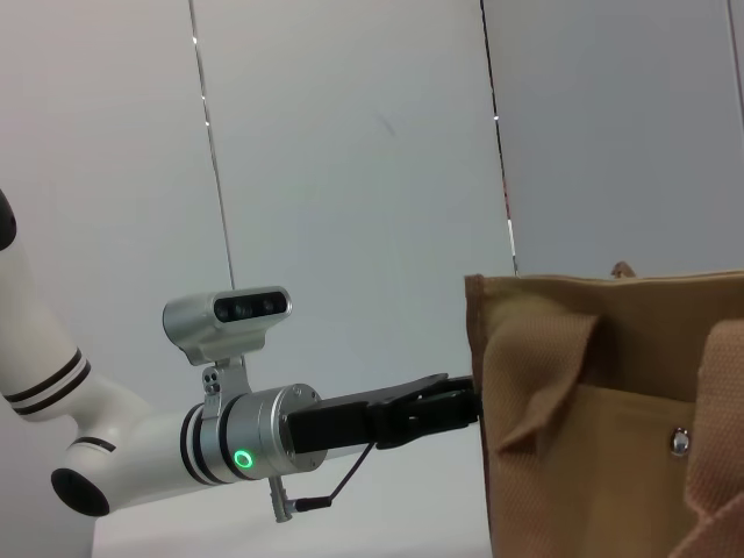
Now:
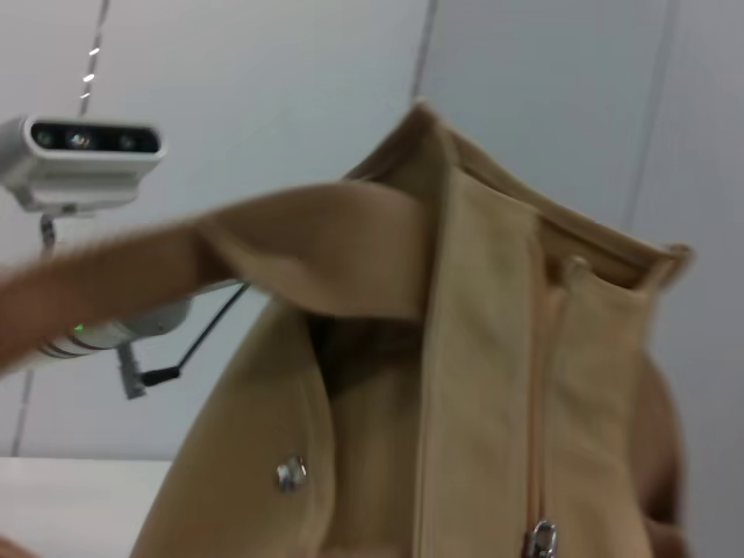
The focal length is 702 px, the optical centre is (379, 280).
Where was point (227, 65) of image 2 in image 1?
[317, 96]
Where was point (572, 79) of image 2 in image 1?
out of view
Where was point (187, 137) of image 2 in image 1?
[306, 171]
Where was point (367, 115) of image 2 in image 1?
[452, 92]
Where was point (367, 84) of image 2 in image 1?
[442, 64]
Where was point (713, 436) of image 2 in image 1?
out of view
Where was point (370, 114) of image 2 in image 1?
[453, 90]
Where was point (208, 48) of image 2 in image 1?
[298, 87]
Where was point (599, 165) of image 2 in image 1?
[690, 55]
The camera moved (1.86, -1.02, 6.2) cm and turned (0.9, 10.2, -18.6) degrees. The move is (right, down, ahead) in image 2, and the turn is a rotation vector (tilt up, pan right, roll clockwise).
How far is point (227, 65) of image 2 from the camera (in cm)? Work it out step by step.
In image 1: (317, 96)
Lens distortion: small
Without the rotation = (317, 96) rotated by (-0.9, -10.2, 18.6) degrees = (253, 73)
Shift in x = 253 - 227 = 26 px
Pixels from centre = 253 - 379 = -126 px
Depth = (focal length * move right - pixels from centre * move ahead) / shift = (702 * 1.86 - (-126) * 6.2) / 26 = (1305.72 - (-781.2)) / 26 = 2086.92 / 26 = 80.3 cm
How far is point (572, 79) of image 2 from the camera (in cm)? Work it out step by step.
In image 1: out of view, so can't triangulate
Depth by eye ~ 73.2 cm
